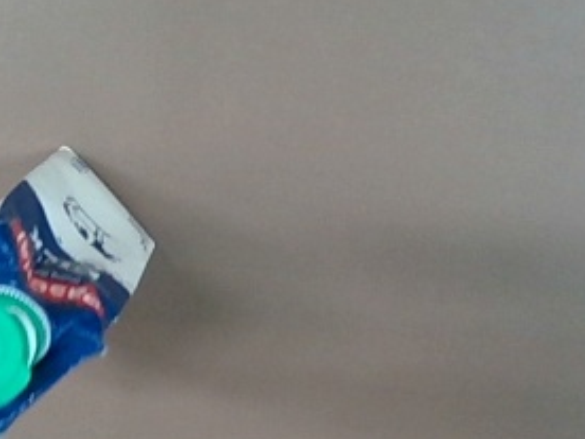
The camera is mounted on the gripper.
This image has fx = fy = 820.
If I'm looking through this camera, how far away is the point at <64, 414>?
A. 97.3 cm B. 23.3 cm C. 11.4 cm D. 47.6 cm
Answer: D
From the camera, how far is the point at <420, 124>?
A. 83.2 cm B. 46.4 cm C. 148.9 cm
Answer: B
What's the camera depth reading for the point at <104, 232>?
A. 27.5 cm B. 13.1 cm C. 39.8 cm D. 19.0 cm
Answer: C
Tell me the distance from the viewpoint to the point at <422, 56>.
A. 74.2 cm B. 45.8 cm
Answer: B
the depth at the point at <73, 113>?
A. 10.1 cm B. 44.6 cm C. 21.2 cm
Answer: B
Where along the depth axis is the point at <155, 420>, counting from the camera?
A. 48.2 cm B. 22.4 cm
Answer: A
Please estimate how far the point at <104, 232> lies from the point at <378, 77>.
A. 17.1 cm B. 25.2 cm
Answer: A
